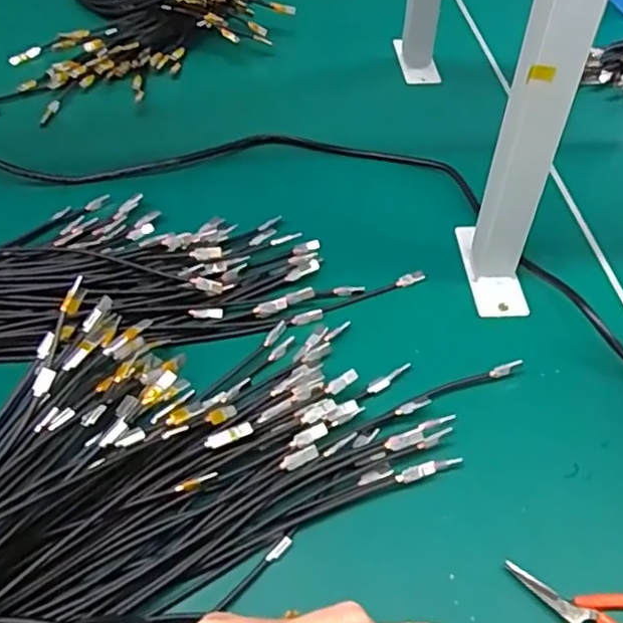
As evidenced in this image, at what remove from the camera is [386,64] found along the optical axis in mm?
746

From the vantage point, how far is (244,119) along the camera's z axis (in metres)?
0.71

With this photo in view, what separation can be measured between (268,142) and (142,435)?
345 mm

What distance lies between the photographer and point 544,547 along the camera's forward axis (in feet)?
1.25

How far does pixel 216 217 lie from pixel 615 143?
422mm

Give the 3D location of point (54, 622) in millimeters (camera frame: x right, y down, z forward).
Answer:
(-129, 156, 344)

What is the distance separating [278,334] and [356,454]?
0.11 m

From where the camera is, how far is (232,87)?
72.5cm

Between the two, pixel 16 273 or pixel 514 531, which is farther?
pixel 16 273

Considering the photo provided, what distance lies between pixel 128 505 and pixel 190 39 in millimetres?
579

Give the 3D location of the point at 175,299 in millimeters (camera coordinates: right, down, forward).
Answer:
(-103, -9, 497)

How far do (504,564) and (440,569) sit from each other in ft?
0.12

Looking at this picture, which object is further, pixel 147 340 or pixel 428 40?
pixel 428 40

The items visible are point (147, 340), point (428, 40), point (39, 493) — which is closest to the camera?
point (39, 493)

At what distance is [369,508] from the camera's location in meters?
0.40

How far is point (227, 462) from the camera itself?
40.2 cm

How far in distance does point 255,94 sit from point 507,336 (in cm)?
41.3

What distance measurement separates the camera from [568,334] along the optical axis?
481 mm

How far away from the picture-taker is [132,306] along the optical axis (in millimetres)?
485

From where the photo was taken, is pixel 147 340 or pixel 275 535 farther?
pixel 147 340

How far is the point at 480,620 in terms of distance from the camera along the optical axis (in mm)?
361

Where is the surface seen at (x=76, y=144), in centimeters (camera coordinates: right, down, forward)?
(-23.9, -17.1, 66.5)

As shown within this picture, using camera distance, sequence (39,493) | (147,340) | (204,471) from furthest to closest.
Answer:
(147,340)
(204,471)
(39,493)
